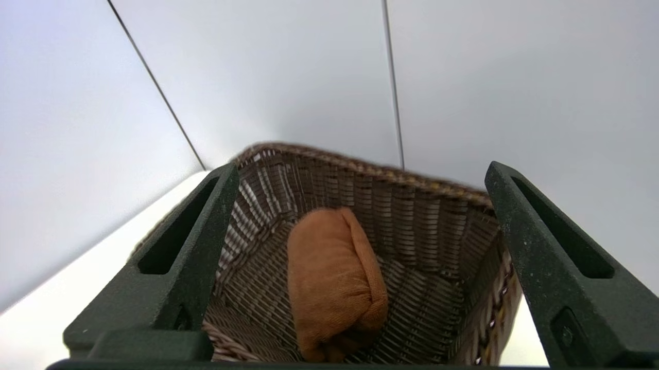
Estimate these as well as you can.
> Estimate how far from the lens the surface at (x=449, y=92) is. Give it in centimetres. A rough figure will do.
Approx. 23 cm.
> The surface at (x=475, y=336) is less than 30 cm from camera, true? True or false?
True.
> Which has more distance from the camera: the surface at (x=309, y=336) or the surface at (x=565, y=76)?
The surface at (x=309, y=336).
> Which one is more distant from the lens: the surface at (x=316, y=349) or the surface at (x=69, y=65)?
The surface at (x=69, y=65).
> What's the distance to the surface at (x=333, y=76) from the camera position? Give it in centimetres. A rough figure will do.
Approx. 29 cm.
